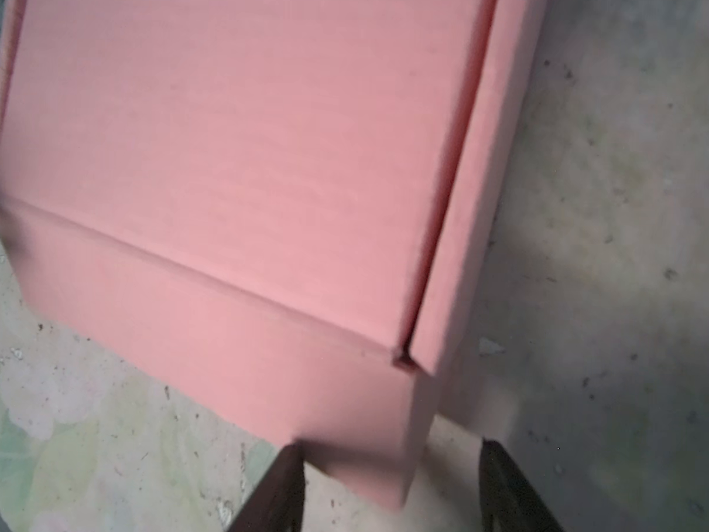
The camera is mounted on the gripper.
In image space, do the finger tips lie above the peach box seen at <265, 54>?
no

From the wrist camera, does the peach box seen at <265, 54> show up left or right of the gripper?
left

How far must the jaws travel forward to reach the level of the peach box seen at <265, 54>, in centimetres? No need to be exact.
3

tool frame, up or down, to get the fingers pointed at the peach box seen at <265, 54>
up

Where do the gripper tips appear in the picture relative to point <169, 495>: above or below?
above

